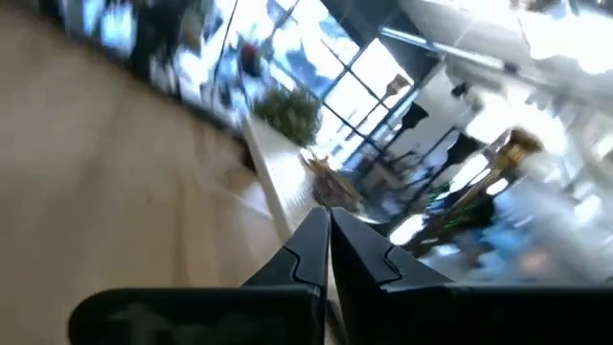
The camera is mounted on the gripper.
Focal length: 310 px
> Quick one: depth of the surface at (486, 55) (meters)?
~2.67m
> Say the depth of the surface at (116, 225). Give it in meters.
~0.31m
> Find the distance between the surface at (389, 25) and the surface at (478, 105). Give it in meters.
~1.40m
